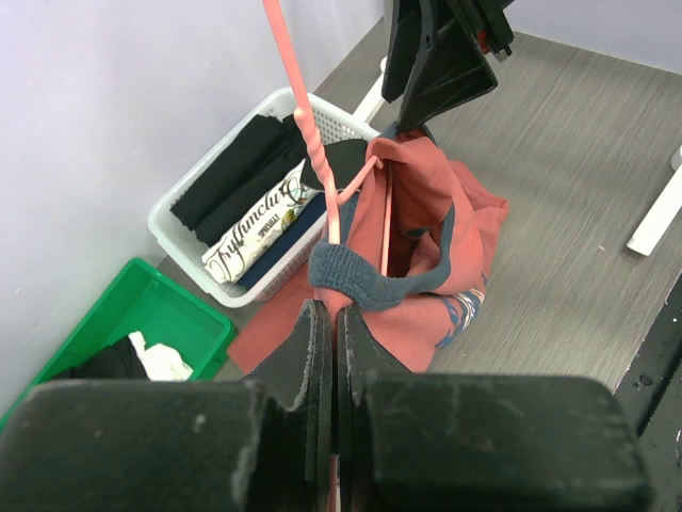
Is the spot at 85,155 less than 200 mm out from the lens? no
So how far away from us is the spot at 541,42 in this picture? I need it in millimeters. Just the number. 783
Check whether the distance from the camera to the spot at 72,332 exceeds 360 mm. yes
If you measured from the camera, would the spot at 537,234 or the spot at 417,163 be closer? spot at 417,163
